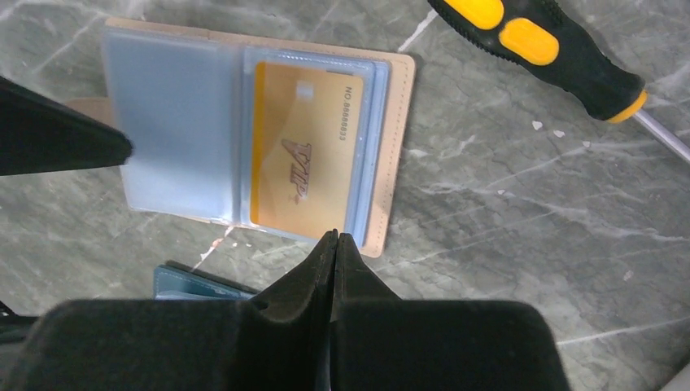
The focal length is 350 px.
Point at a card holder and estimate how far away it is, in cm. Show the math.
Location: (204, 85)
Opposite edges: (112, 114), (397, 156)
Apparent size = √((397 - 112)² + (156 - 114)²) = 288 px
Real size ≈ 14.5 cm
Depth = focal length · real size / apparent size = 350 · 14.5 / 288 = 17.6 cm
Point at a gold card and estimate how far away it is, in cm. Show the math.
Location: (307, 99)
Opposite edges: (289, 231), (310, 69)
Apparent size = √((310 - 289)² + (231 - 69)²) = 163 px
Real size ≈ 8.5 cm
Depth = focal length · real size / apparent size = 350 · 8.5 / 163 = 18.3 cm
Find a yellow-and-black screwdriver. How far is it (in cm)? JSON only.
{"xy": [523, 30], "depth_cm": 12.9}
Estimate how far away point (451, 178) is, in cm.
17.9
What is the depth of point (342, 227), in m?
0.185
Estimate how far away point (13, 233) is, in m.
0.247
